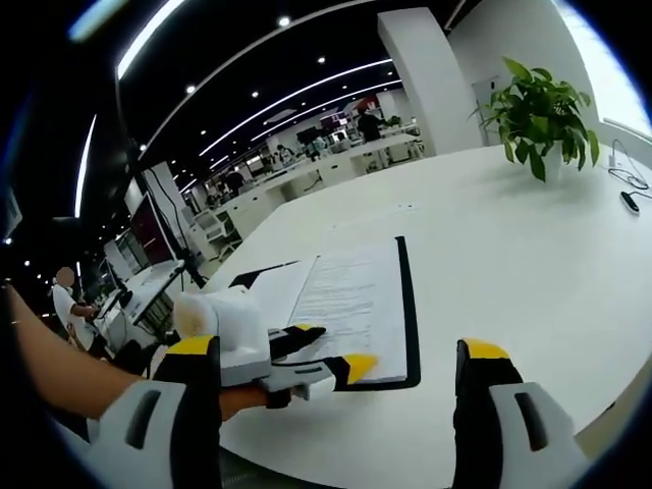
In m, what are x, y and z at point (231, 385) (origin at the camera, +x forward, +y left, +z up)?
(0.130, 0.080, -0.106)

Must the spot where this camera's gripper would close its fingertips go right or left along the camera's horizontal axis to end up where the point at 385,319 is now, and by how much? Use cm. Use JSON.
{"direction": "right", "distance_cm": 6.4}

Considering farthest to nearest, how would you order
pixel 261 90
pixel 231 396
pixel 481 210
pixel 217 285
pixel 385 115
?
pixel 385 115 → pixel 261 90 → pixel 217 285 → pixel 481 210 → pixel 231 396

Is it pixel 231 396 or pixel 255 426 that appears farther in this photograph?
pixel 255 426

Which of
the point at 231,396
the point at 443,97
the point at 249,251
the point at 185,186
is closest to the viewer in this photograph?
the point at 231,396

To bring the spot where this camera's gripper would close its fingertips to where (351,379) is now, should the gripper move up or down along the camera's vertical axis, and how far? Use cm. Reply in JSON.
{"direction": "down", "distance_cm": 6.9}

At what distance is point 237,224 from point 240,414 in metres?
2.95

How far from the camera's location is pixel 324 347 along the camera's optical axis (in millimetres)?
267

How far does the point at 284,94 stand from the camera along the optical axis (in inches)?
157.61

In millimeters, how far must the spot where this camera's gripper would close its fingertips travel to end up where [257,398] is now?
104

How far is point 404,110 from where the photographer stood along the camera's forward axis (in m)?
5.30

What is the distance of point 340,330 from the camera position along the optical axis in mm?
284

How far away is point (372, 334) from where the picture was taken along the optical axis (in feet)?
0.84

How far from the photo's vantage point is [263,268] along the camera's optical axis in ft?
1.92

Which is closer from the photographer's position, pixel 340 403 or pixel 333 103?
pixel 340 403

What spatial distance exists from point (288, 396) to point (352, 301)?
18.7cm

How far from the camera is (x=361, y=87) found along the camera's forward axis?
4.93 metres

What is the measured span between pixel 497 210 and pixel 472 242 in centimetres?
14.5

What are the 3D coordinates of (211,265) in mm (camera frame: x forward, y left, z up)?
(3156, 2038, -250)

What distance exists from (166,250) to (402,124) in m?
5.60

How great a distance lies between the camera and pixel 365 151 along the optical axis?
7.640 feet

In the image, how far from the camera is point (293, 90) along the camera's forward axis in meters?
3.94

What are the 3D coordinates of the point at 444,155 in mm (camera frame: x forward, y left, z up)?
(930, -568, 489)

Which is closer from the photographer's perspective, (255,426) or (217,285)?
(255,426)

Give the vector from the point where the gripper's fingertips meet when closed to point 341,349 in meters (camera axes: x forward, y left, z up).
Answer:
(0.128, -0.005, -0.065)

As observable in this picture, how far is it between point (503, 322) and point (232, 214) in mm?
3119

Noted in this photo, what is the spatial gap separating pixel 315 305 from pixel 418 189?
508mm
